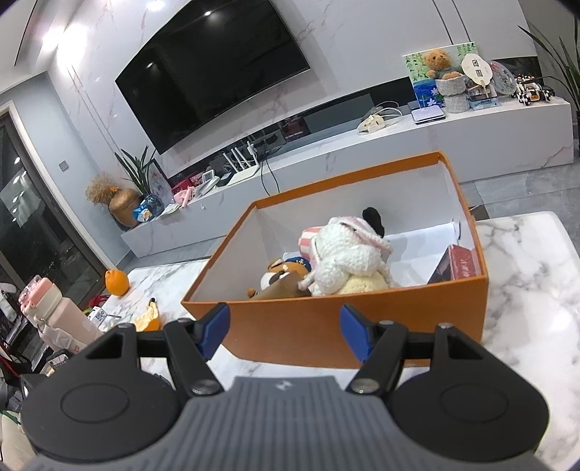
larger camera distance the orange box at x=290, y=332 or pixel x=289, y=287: pixel x=289, y=287
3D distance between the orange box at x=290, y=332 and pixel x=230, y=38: 1400 millimeters
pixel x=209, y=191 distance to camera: 1638 millimeters
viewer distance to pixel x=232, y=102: 1308 millimeters
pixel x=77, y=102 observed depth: 1655 millimeters
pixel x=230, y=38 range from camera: 1048 millimeters
